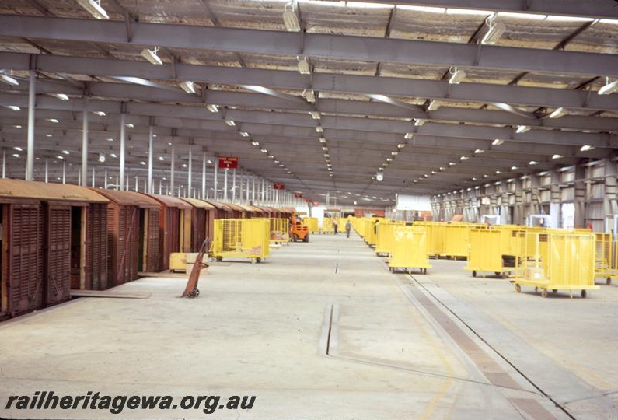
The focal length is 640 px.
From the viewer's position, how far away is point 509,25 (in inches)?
566

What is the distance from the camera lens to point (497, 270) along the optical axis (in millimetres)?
22996

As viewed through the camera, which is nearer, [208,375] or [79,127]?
[208,375]

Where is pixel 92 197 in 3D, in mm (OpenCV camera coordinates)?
(-5329, -296, 15745)

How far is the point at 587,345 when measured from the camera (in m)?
10.6

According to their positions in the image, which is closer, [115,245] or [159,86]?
[115,245]

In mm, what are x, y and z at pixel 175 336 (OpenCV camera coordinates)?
(-2188, 2067, 10486)

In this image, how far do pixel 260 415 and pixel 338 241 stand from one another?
165ft

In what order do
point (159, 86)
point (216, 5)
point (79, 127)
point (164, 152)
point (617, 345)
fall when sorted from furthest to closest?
point (164, 152), point (79, 127), point (159, 86), point (216, 5), point (617, 345)

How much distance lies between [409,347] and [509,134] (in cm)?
1985

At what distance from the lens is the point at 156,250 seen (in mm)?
21612

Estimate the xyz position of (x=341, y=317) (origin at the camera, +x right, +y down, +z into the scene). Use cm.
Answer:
(67, 219, 1305)

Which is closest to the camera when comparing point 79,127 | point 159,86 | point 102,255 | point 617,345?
point 617,345

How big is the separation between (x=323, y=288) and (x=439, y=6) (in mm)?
9110

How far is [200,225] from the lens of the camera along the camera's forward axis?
28.7 m

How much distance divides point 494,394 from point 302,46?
32.6 ft

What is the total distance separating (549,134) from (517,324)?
55.7 feet

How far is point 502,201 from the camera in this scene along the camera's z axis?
5390 centimetres

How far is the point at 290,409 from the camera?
6.46 m

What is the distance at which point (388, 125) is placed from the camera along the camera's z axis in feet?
88.4

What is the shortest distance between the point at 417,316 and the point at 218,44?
7637mm

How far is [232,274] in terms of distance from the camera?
22392 millimetres

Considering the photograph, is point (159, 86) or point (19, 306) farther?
point (159, 86)
